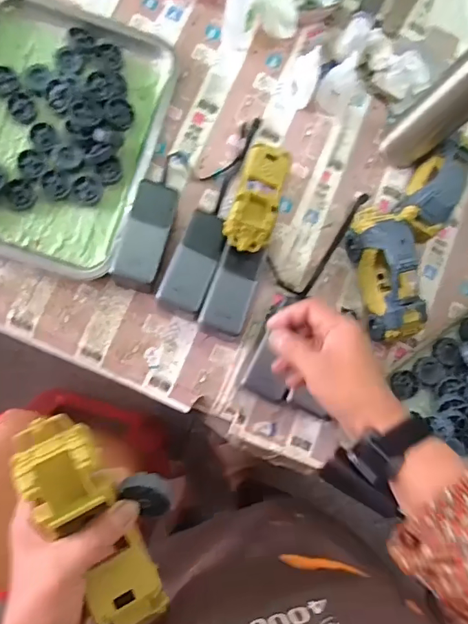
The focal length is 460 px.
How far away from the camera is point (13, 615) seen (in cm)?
28.0

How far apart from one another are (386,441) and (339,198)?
40.8 cm

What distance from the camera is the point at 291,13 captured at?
67.0 cm

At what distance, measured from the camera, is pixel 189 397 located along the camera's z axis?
0.59 m

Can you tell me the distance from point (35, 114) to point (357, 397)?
550 millimetres

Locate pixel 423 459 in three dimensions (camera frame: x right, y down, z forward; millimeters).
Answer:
(143, 114, 352)

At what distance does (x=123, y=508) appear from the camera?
30.8 centimetres

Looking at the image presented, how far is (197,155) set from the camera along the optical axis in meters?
0.65

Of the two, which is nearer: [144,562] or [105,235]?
[144,562]

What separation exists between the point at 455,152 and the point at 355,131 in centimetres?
13.6

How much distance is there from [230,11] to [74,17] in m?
0.21

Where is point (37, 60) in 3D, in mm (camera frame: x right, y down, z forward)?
(-268, -337, 650)

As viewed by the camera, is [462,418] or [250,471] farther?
[250,471]

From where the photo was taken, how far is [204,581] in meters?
0.40

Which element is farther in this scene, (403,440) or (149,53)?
(149,53)

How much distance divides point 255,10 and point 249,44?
4.5 centimetres

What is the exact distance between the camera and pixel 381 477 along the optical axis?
371 millimetres

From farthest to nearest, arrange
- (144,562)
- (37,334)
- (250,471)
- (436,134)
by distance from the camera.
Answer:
(250,471) > (436,134) > (37,334) > (144,562)

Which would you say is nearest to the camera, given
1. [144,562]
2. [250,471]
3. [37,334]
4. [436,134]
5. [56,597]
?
[56,597]

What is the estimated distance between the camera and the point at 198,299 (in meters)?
0.57

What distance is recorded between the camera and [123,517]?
306 mm

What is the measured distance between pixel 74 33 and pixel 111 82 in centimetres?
8.5

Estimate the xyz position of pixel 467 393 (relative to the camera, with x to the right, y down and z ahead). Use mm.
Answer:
(311, 111, 632)
